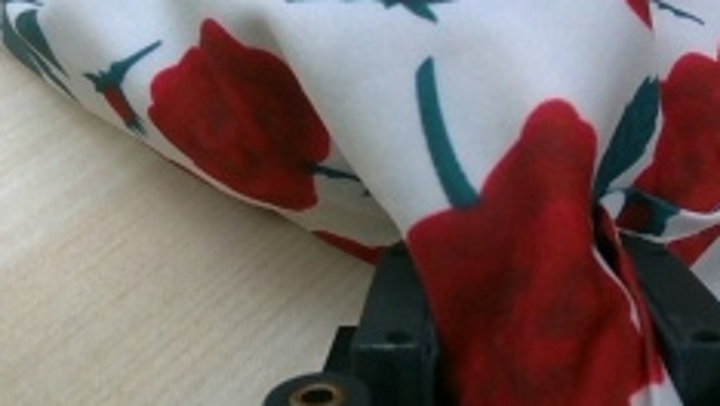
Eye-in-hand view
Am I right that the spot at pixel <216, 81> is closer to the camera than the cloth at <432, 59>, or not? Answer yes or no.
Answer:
no
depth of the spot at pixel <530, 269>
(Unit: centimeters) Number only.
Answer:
7.0
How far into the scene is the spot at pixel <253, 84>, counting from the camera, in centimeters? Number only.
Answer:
9.7
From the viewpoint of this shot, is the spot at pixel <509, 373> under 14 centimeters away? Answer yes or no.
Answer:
yes
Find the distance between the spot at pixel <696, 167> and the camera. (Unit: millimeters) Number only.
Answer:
89
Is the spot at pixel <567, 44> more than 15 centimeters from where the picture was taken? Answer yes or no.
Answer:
no
